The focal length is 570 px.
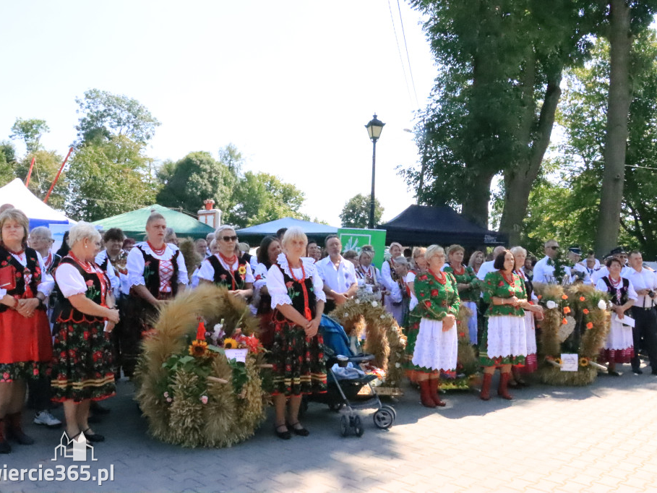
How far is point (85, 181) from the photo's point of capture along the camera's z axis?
1399 inches

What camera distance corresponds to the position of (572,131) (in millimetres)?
27209

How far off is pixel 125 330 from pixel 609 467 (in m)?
4.77

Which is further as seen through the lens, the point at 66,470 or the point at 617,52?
the point at 617,52

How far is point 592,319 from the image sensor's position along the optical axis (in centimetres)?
849

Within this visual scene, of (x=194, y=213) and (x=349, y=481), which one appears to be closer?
(x=349, y=481)

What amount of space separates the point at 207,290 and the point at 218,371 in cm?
75

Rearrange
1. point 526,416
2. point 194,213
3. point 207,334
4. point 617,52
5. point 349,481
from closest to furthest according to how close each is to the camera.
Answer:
point 349,481 → point 207,334 → point 526,416 → point 617,52 → point 194,213

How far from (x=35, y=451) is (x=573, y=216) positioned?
27.7 metres

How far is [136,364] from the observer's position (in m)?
5.89

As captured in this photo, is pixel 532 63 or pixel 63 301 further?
pixel 532 63

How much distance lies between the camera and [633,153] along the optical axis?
24.9m

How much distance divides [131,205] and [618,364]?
111 ft

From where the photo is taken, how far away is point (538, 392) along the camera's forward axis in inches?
315

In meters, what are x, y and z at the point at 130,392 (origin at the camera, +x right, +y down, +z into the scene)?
(-2.50, 1.85, 7.24)

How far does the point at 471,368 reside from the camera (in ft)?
25.7

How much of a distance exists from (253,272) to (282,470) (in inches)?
102

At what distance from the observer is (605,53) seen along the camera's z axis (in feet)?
80.2

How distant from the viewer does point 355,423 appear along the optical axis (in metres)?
5.49

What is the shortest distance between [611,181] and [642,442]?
12.4 m

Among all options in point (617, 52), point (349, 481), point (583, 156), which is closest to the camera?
point (349, 481)

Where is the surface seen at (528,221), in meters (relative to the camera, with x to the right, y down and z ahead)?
(12.12, -1.51, 34.84)

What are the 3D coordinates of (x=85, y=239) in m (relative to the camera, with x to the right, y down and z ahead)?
(-2.01, -0.06, 4.74)
